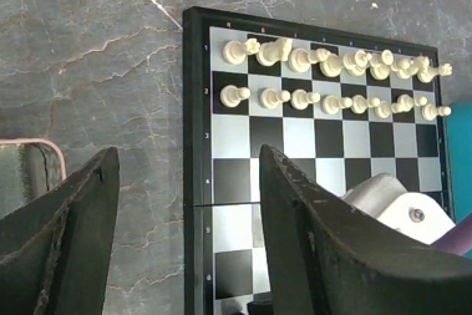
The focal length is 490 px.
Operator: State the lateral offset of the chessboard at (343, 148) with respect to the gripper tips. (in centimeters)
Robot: Just about 12.6 centimeters right.
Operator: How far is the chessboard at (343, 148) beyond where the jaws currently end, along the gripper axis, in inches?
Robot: That'd be 5.7 inches.
